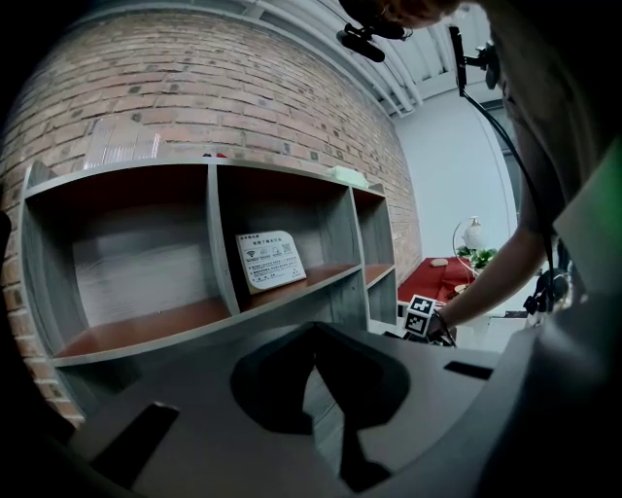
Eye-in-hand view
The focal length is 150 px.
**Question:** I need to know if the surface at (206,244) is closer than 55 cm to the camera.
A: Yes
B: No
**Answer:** A

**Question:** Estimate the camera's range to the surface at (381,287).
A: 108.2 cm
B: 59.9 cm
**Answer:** B

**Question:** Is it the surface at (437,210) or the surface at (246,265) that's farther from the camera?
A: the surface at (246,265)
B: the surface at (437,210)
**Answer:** B

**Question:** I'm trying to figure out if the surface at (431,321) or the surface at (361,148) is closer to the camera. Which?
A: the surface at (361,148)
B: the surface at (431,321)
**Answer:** B

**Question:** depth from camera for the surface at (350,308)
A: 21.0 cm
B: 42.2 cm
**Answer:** B

